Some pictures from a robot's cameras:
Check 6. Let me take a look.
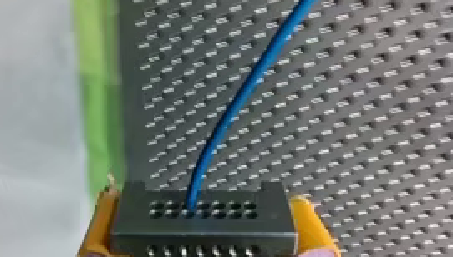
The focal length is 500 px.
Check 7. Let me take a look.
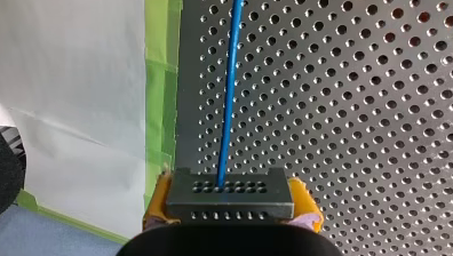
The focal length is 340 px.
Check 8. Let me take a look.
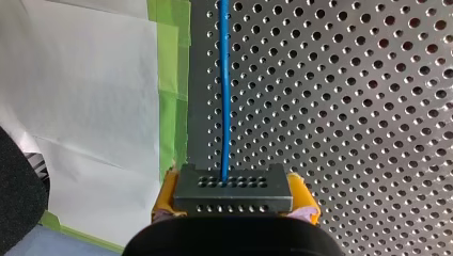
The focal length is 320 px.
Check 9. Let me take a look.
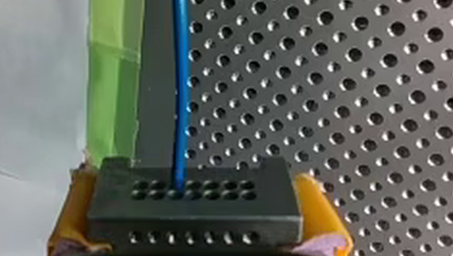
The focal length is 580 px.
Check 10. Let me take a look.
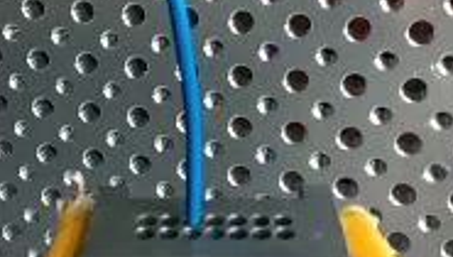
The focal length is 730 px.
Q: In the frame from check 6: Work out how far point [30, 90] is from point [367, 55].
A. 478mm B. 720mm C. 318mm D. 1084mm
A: C
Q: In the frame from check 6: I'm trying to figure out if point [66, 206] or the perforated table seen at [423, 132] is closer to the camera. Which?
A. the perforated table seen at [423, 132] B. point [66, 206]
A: A
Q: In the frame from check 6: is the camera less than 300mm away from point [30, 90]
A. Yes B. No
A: B
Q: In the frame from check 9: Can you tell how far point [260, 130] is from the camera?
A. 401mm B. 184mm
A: A
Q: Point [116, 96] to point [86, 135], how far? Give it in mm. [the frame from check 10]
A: 22mm
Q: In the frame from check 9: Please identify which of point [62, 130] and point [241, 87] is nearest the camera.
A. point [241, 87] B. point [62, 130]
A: A
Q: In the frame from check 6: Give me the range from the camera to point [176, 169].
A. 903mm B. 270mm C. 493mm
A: C
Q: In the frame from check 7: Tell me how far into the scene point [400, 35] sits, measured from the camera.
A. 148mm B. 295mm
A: B
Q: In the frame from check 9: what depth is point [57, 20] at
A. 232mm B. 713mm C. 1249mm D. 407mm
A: D
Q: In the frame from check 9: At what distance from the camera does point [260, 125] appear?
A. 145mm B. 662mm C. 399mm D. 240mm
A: C
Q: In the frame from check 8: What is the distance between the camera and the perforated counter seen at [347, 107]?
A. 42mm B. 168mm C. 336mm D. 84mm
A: C
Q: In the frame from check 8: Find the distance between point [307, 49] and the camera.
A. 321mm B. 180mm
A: A
